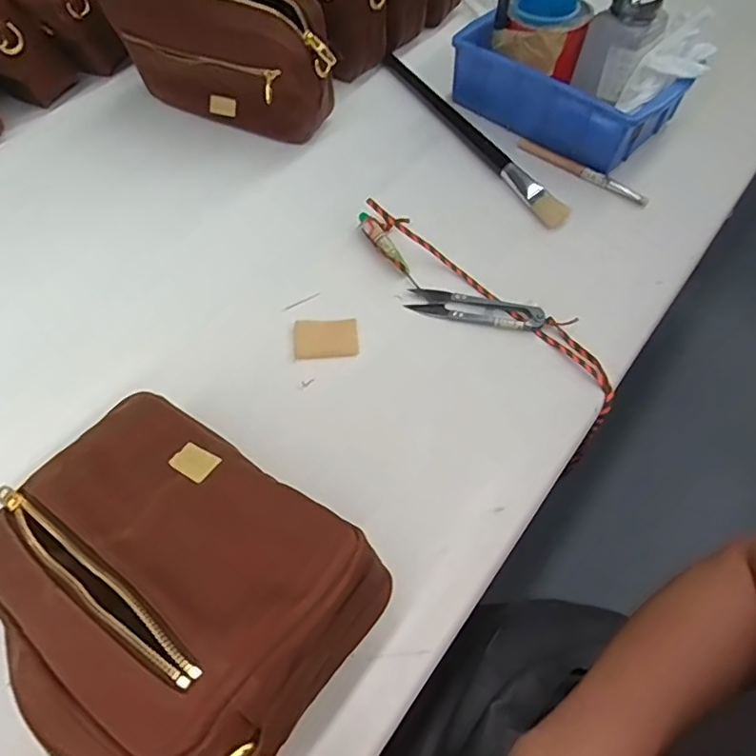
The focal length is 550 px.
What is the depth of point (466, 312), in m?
0.41
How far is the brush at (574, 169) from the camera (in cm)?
50.2
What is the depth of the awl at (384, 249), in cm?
44.5
